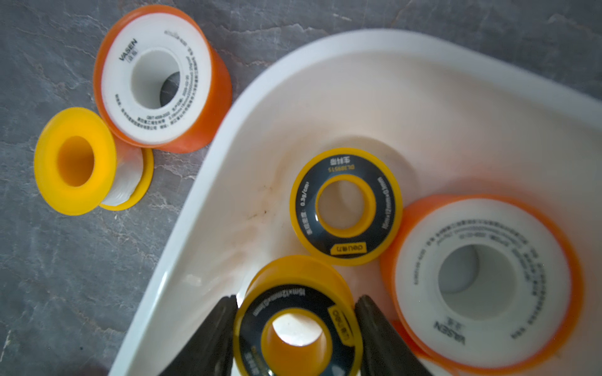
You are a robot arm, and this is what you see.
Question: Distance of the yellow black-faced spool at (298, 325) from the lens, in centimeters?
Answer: roughly 12.4 cm

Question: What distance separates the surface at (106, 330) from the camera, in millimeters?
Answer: roughly 146 mm

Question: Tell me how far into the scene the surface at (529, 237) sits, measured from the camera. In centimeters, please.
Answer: roughly 8.7 cm

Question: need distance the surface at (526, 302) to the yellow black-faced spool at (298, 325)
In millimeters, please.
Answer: roughly 106 mm

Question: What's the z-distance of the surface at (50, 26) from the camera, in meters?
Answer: roughly 0.152 m

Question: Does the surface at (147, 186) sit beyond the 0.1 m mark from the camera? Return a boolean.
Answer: true

